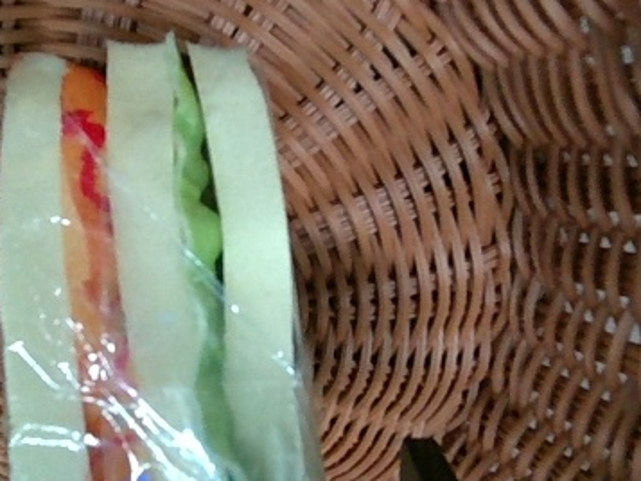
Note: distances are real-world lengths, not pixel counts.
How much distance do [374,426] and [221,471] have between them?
9.3cm

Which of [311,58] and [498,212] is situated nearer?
[311,58]

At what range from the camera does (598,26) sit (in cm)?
11.8

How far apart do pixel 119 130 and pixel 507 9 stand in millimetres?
74

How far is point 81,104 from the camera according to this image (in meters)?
0.121

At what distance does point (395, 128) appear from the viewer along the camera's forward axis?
6.08 inches

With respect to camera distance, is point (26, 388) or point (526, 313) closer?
point (26, 388)

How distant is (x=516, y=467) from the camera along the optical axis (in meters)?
0.183

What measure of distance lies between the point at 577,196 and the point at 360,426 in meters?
0.086

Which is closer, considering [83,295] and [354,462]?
[83,295]

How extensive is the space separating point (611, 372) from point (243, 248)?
0.090m

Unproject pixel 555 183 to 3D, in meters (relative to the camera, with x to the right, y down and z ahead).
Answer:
(0.050, -0.012, 0.153)

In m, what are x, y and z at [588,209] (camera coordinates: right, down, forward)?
(0.055, -0.007, 0.150)

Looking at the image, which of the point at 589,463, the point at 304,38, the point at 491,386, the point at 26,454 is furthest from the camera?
the point at 491,386

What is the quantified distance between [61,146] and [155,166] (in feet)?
0.054

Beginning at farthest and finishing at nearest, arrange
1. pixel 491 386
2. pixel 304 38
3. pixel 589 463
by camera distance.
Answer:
pixel 491 386 → pixel 589 463 → pixel 304 38

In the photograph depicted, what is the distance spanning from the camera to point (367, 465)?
20.1cm

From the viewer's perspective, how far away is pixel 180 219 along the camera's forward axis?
118mm

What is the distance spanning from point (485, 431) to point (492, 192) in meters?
0.068

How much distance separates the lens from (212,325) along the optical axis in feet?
0.378

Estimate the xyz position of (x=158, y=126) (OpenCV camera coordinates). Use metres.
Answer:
(-0.029, -0.020, 0.121)

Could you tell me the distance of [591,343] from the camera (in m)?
0.161

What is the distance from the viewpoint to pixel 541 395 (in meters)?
0.177
